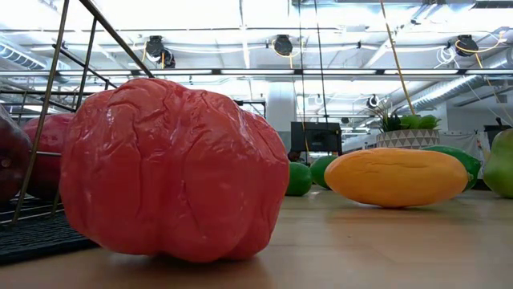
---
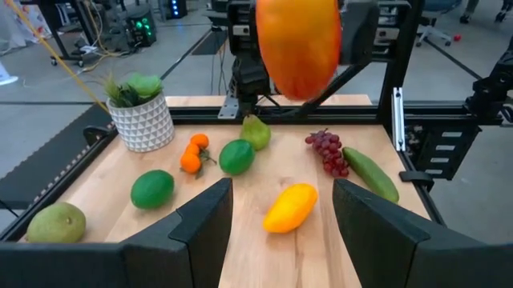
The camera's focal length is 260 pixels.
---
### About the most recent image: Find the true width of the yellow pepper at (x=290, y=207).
60 mm.

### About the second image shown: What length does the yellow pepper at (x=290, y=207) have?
104 mm.

